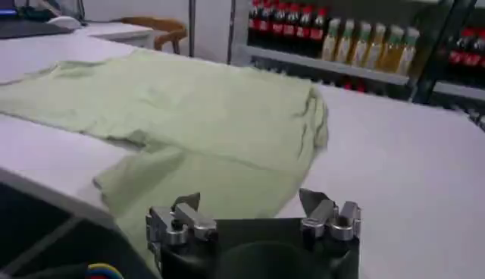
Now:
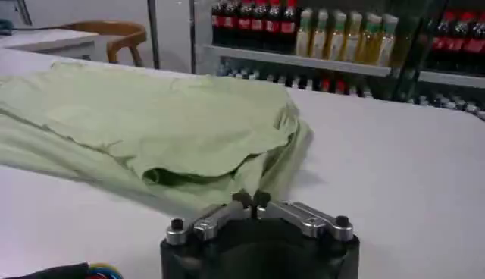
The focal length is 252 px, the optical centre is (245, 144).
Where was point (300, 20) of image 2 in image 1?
[328, 28]
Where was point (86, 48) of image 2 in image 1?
[143, 40]
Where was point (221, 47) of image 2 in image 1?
[254, 47]
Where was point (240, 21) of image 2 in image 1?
[274, 26]
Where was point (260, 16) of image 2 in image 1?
[292, 22]
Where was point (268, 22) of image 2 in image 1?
[299, 28]
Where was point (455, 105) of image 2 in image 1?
[468, 116]
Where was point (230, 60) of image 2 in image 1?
[261, 60]
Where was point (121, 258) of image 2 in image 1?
[213, 160]
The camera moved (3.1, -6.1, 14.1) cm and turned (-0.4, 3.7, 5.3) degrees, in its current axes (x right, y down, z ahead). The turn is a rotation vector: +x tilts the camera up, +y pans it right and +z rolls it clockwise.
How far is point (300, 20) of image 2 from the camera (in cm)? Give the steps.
In image 1: (328, 28)
Lens distortion: small
Without the rotation = (328, 28) rotated by (0.4, -3.7, -5.3) degrees = (300, 22)
Disparity in y = 22 - 20 = 2 px, too small to triangulate
Depth by eye ~ 117.0 cm
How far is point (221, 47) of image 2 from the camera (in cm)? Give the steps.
In image 1: (254, 47)
Lens distortion: small
Without the rotation = (254, 47) rotated by (0.4, -3.7, -5.3) degrees = (229, 45)
Disparity in x = 229 - 221 = 8 px, too small to triangulate
Depth by eye ~ 123.8 cm
